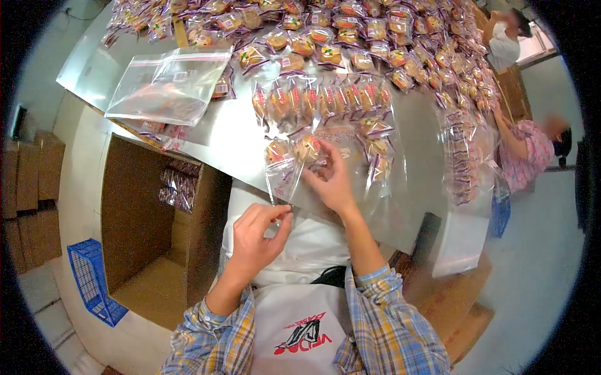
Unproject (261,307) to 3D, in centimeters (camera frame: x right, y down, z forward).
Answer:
(-7.3, 25.4, 34.0)

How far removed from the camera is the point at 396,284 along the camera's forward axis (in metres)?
0.307

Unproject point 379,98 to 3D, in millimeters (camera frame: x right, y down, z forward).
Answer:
(198, -208, 395)

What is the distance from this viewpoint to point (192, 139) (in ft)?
1.254

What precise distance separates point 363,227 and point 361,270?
0.315 ft

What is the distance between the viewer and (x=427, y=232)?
1.603ft

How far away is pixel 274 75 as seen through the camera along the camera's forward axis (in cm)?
41.7

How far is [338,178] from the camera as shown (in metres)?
0.352

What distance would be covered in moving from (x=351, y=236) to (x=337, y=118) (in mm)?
267

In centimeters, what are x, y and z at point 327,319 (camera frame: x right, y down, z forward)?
(4.9, 21.6, 25.3)

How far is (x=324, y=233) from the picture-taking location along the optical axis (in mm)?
454

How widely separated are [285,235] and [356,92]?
0.331m

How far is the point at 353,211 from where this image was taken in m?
0.345

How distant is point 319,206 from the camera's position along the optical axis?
421mm

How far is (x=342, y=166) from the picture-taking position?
353mm

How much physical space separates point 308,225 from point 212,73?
0.429 meters
